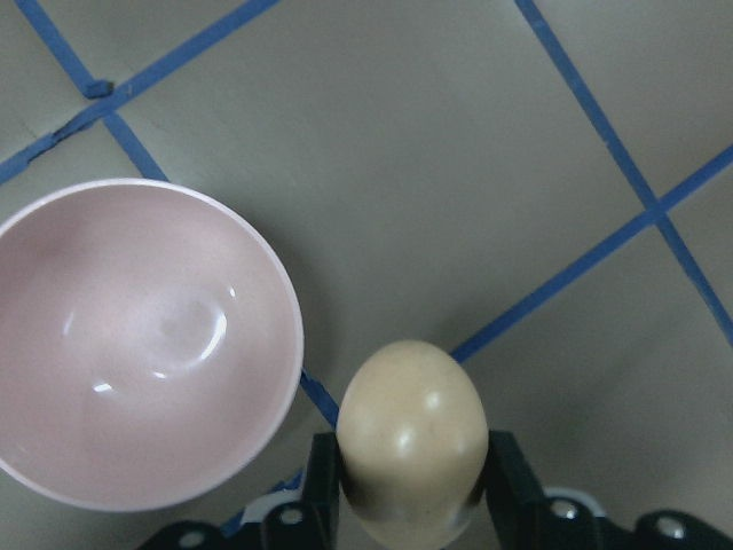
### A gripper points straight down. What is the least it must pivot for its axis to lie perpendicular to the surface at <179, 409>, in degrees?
approximately 34°

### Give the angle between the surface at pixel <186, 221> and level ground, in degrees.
approximately 60°

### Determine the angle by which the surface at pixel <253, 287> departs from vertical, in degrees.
approximately 40°

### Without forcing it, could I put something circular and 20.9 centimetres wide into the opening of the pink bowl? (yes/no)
no

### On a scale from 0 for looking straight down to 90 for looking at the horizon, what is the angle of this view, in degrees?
approximately 7°

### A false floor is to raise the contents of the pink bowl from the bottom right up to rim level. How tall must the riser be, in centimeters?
approximately 5.3 centimetres

